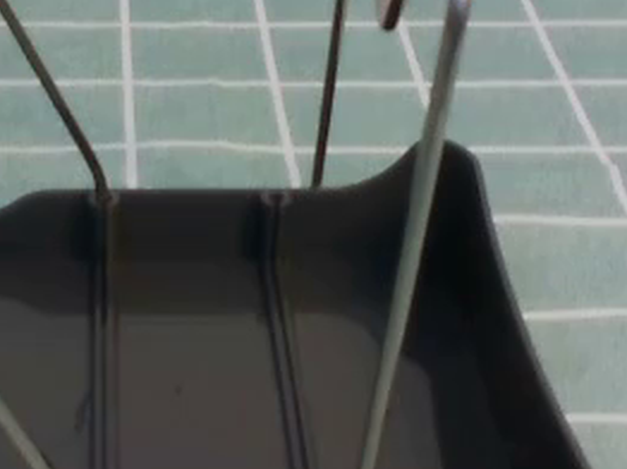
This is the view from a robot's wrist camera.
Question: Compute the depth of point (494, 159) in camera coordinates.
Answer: About 46.6 centimeters from the camera.

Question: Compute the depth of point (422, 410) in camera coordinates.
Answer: About 36.8 centimeters from the camera.

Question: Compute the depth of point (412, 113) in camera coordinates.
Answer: About 48.1 centimeters from the camera.

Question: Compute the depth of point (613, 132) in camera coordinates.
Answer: About 48.5 centimeters from the camera.

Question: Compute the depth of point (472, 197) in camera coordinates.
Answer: About 39.6 centimeters from the camera.

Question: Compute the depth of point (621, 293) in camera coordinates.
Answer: About 42.0 centimeters from the camera.

